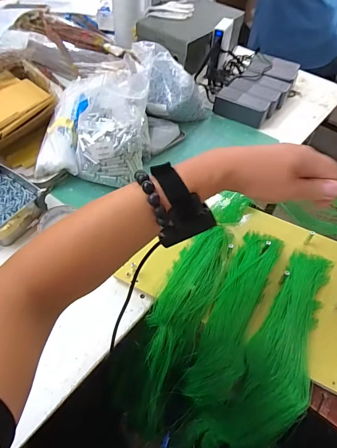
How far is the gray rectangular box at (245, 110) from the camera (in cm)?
77.1
